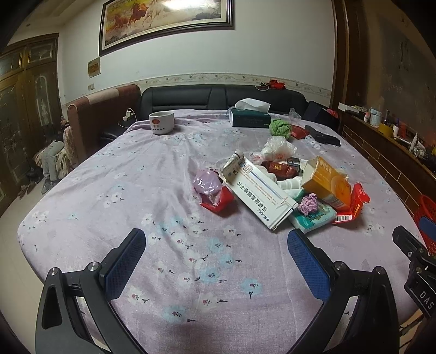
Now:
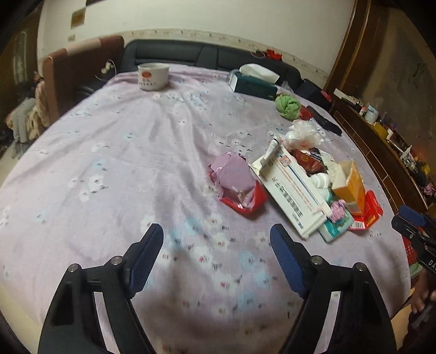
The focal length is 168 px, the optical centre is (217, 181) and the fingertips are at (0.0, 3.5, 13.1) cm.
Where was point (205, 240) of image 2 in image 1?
[183, 229]
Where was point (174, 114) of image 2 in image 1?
[177, 151]
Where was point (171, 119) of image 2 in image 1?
[174, 154]
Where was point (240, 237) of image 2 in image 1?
[211, 228]
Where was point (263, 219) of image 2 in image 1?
[234, 217]
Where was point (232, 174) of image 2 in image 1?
[204, 183]
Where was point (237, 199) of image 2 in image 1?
[210, 201]
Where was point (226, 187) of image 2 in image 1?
[201, 193]
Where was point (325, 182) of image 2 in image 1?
[299, 183]
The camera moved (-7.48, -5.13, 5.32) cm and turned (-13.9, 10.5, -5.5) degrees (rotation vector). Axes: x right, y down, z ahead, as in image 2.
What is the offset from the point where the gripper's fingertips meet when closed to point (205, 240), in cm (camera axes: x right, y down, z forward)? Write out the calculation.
Same point in image 1: (183, 229)
Lens distortion: small
Without the rotation = (183, 229) rotated by (13.9, -10.5, 5.5) degrees = (149, 183)
Parallax in y = 183 - 240 = -57 px
Pixels from centre = 183 - 181 = 2 px
Depth = (focal length * move down - pixels from centre * move ahead) / parallax = (168 * (-5.13) - 2 * 5.32) / (-57) = (-861.84 - 10.64) / (-57) = -872.48 / (-57) = 15.3 cm
Right of the camera: about -1.2 cm
Down from the camera: about 5.6 cm
Offset = (right, down, depth) - fingertips = (-1.2, 5.6, 15.3) - (0.0, 3.5, 13.1) = (-1.2, 2.1, 2.2) cm
Between the fingers? no
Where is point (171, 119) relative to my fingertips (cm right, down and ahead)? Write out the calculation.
Same point in image 1: (174, 154)
Lens distortion: small
Without the rotation = (174, 154) rotated by (13.9, -10.5, 5.5) degrees = (140, 100)
Parallax in x = 140 - 171 = -31 px
Pixels from centre = 140 - 217 = -77 px
Depth = (focal length * move right - pixels from centre * move ahead) / parallax = (168 * (-7.48) - (-77) * 5.32) / (-31) = (-1256.64 - (-409.64)) / (-31) = -847 / (-31) = 27.3 cm
Right of the camera: about -8.1 cm
Down from the camera: about -11.0 cm
Offset = (right, down, depth) - fingertips = (-8.1, -11.0, 27.3) - (0.0, 3.5, 13.1) = (-8.1, -14.5, 14.2) cm
Between the fingers? no
